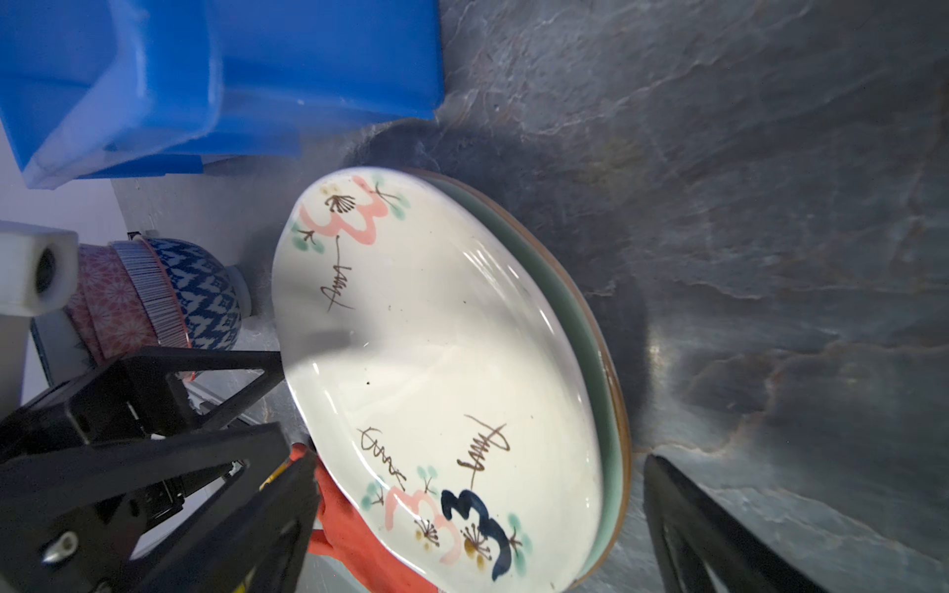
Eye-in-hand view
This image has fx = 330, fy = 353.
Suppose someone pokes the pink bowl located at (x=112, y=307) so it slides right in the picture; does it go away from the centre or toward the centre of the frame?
Toward the centre.
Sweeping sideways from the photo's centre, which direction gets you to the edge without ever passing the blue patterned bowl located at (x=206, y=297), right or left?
Right.
